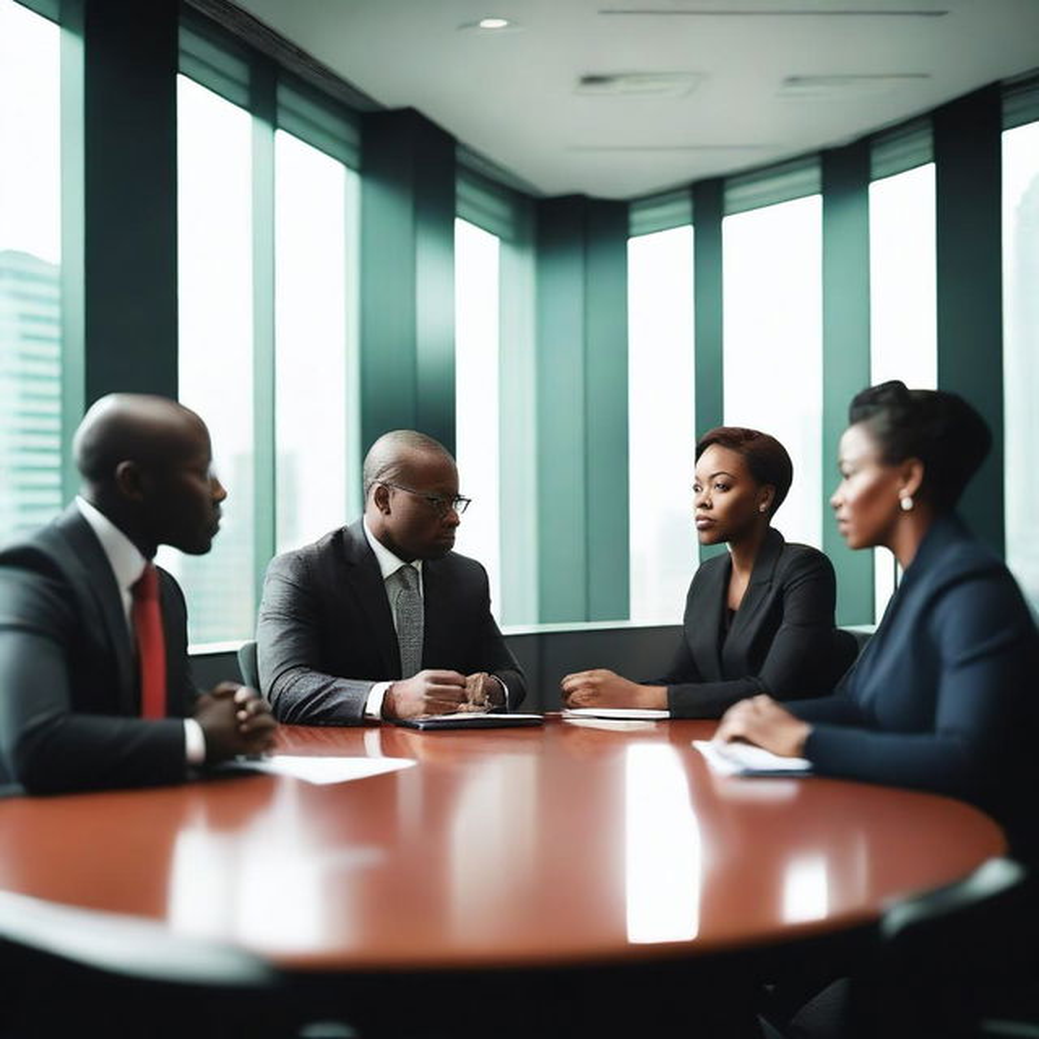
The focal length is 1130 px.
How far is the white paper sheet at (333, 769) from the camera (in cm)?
203.7
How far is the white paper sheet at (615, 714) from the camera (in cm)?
286.7
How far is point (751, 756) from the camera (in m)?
2.041
